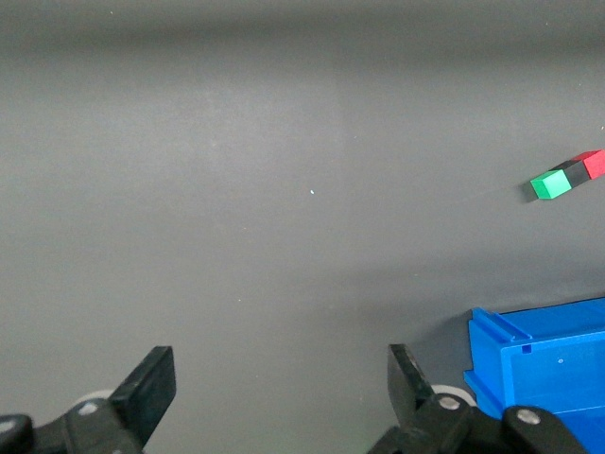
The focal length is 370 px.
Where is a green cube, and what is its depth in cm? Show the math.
Pixel: (551, 183)
Edge pixels: (545, 173), (557, 196)
Span in the image = √((557 − 545)² + (196 − 173)²) = 26 px
Actual span ≈ 4.1 cm
Depth = focal length × actual span ÷ span in the image = 370 × 4.1 ÷ 26 = 58.3 cm
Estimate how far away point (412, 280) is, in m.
0.63
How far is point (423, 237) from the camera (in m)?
0.62
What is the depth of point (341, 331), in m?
0.64
